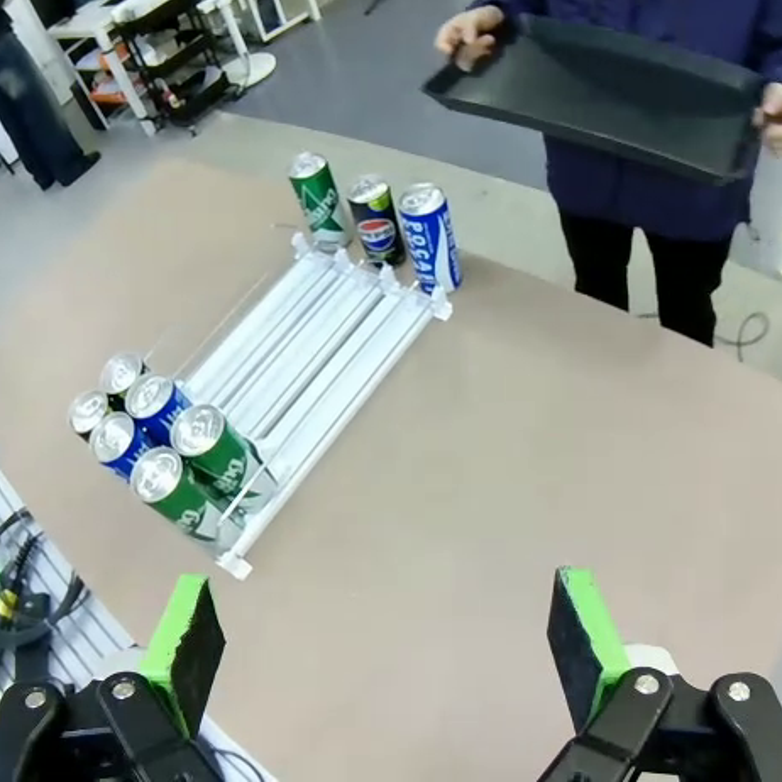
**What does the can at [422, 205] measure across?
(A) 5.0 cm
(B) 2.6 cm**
(A)

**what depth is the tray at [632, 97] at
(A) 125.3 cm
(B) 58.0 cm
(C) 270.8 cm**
(B)

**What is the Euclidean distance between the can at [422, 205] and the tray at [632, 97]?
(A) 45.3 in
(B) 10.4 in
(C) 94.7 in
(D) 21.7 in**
(B)

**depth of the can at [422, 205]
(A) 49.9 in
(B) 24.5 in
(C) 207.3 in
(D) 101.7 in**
(B)

